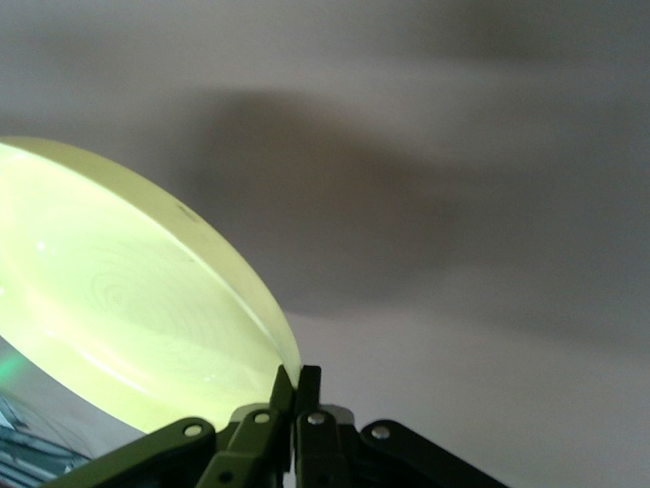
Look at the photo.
point <225, 304>/the yellow plate located at <133, 306> farther from lens: The yellow plate located at <133, 306>.
Euclidean distance point <151, 443> to point <592, 55>: 0.234 m.
point <309, 371> z distance from camera: 0.152 m.
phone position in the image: Not in the image.
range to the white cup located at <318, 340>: White cup not visible.
